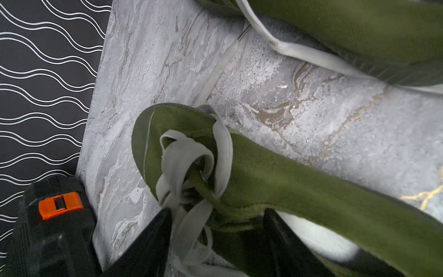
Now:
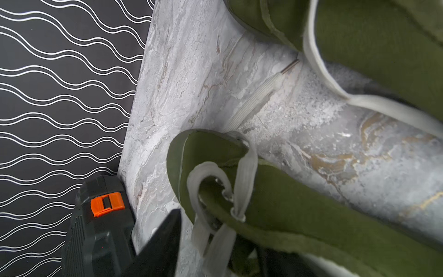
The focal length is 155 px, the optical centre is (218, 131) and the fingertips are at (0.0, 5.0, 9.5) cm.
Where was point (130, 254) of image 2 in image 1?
[89, 259]
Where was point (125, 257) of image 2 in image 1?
[84, 262]
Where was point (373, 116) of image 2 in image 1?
[302, 67]
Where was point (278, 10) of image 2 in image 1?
out of view
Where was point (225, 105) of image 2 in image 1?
[185, 80]
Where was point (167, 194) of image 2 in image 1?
[130, 181]
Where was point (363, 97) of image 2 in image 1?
[289, 44]
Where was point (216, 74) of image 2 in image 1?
[175, 52]
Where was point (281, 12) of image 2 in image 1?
out of view
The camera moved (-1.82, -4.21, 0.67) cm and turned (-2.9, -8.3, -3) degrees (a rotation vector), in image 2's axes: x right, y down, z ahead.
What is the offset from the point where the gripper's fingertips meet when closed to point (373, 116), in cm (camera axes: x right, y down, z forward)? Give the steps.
Same point in image 1: (302, 67)
Lens distortion: small
With the camera's turn undone = (302, 67) rotated by (2.9, 8.3, 3) degrees = (340, 56)
Parallax in y = 56 - 116 = -60 px
Pixels from centre = 56 - 131 = -75 px
Depth = (focal length * move down - pixels from centre * move ahead) / parallax = (155 * (-4.21) - (-75) * 0.67) / (-60) = (-652.55 - (-50.25)) / (-60) = -602.3 / (-60) = 10.0 cm
Right of the camera = (x - centre x) * depth / focal length = (373 - 218) * 10.0 / 155 = 10.0 cm
Down from the camera = (y - centre y) * depth / focal length = (116 - 131) * 10.0 / 155 = -1.0 cm
From the fingertips = (right, down, depth) - fingertips = (10.0, -1.0, 10.0) - (0.0, 5.0, 9.5) = (10.0, -6.0, 0.5) cm
If I closed now, would that point be between the fingertips? no
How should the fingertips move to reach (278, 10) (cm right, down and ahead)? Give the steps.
Same point in image 1: out of view, so can't triangulate
Estimated depth: about 9.7 cm
Right of the camera: about 3.8 cm
Down from the camera: about -7.0 cm
From the fingertips = (right, down, depth) - fingertips = (3.8, -7.0, 9.7) - (0.0, 5.0, 9.5) = (3.8, -12.0, 0.2) cm
If I closed now, would that point be between the fingertips? no
